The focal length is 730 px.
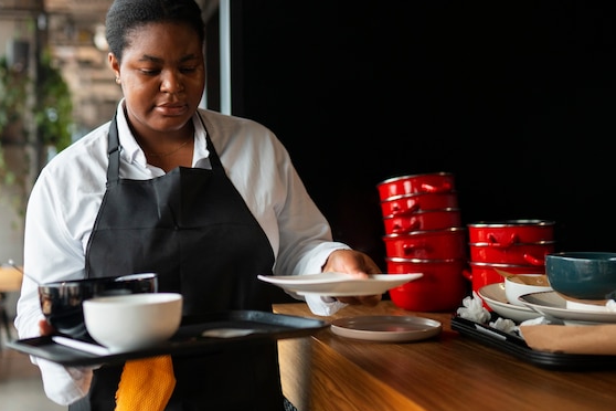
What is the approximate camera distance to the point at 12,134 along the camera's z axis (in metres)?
5.98

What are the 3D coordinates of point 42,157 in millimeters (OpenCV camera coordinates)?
(-2213, -400, 6069)

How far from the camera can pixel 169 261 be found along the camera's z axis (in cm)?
151

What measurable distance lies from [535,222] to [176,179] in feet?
2.97

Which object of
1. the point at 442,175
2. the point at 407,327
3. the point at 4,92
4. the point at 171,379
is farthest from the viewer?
the point at 4,92

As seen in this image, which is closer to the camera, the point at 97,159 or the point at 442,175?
the point at 97,159

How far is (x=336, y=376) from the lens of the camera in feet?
4.60

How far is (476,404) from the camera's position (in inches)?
39.1

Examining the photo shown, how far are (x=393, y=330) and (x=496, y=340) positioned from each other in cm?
28

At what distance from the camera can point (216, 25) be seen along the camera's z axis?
3.60 meters

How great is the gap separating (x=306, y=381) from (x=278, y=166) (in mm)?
488

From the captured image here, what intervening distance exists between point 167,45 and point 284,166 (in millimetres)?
395

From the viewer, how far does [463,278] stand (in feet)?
6.62

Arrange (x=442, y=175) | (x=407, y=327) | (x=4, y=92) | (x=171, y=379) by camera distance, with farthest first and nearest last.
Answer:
(x=4, y=92) > (x=442, y=175) > (x=407, y=327) > (x=171, y=379)

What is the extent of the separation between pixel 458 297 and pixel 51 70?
199 inches

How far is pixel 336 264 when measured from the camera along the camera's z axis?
143cm

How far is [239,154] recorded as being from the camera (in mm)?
1661

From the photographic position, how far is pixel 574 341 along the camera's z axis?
1132mm

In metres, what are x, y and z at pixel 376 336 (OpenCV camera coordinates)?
(0.14, 0.27, 1.49)

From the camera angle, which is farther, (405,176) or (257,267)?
(405,176)

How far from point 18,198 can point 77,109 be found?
902 mm

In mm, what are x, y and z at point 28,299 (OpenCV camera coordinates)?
(-555, 187, 1443)
